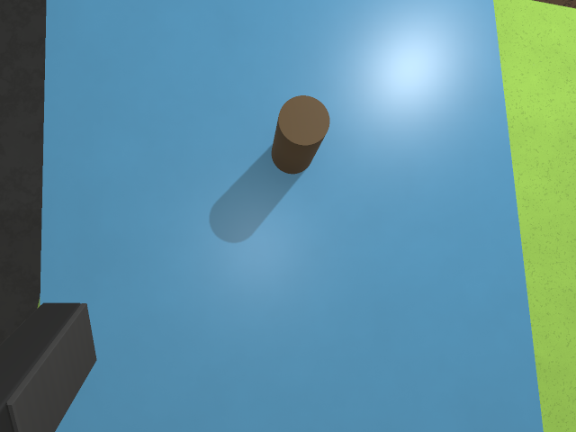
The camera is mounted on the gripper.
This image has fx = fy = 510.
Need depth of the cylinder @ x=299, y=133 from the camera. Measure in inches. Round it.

12 inches

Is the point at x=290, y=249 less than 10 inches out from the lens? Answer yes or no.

No

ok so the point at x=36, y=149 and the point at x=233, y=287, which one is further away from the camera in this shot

The point at x=36, y=149

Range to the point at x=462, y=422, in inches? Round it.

15 inches

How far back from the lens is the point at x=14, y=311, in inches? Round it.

44 inches

